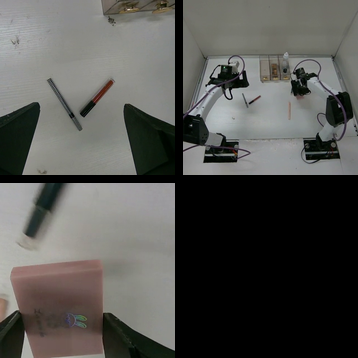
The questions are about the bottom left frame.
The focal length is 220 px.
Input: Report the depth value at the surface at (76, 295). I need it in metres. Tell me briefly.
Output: I'd estimate 0.128 m.
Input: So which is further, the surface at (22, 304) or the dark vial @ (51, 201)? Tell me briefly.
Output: I think the dark vial @ (51, 201).
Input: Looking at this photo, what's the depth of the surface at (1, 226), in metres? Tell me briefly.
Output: Depth: 0.178 m.
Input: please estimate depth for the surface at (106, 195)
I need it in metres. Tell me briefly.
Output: It's roughly 0.180 m from the lens.
